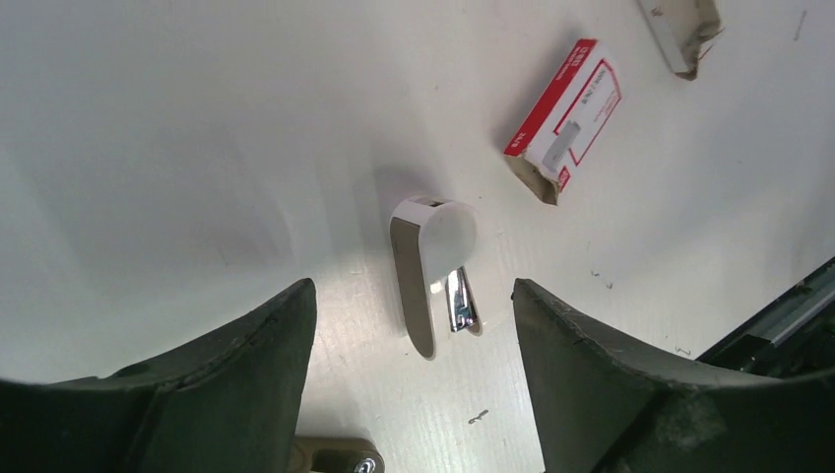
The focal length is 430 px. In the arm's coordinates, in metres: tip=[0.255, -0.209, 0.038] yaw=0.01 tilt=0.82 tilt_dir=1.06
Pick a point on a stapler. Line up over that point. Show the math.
Stapler: pixel (430, 247)
Going straight down, the gripper lands at: (379, 268)
Offset right in the image ≈ 0.010 m
Offset up in the image ≈ 0.012 m
Image right, in the arm's axes = (cos(yaw), sin(yaw)) = (cos(0.01), sin(0.01)) = (1.000, 0.010)
Image up, in the arm's axes = (-sin(yaw), cos(yaw)) = (-0.010, 1.000)
Move = offset right × image right + offset up × image up = 0.010 × (1.000, 0.010) + 0.012 × (-0.010, 1.000) = (0.010, 0.012) m
Goal = tip + move = (0.255, -0.209) + (0.010, 0.012) = (0.265, -0.197) m
Distance to move = √(0.010² + 0.012²) = 0.016 m
Lined up already (within 0.02 m)? 0.016 < 0.02, so yes
